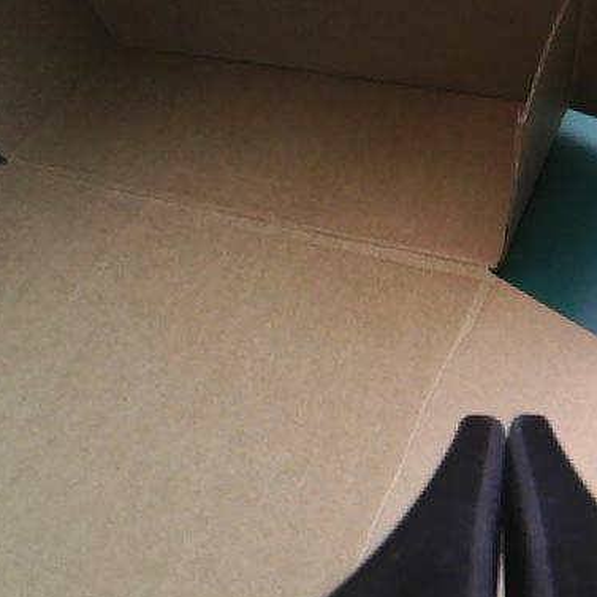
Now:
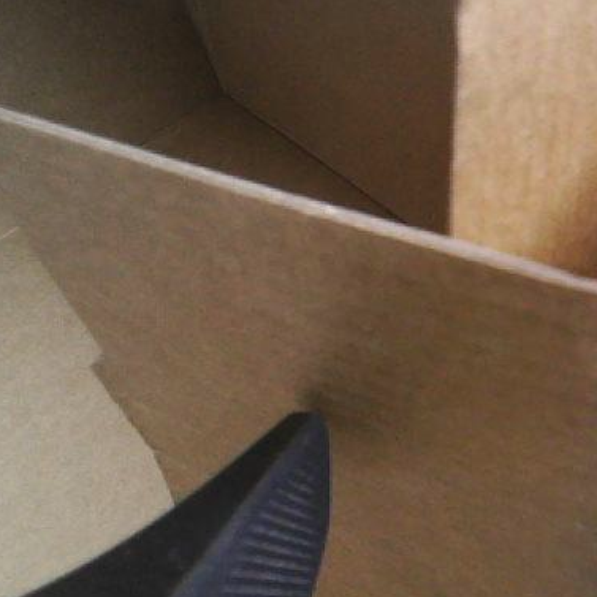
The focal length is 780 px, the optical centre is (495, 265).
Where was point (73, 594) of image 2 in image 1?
on the gripper
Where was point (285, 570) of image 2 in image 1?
on the gripper
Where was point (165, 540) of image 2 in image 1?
on the gripper
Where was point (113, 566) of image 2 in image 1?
on the gripper
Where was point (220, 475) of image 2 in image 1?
on the gripper
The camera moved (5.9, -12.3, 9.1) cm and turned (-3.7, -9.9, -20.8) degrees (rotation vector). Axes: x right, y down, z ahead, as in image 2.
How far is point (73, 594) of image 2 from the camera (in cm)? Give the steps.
Same point in image 1: it moves with the camera, so can't triangulate
Estimated depth ≈ 7.2 cm
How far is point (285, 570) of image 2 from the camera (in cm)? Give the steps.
Same point in image 1: it moves with the camera, so can't triangulate
Estimated depth ≈ 10.2 cm
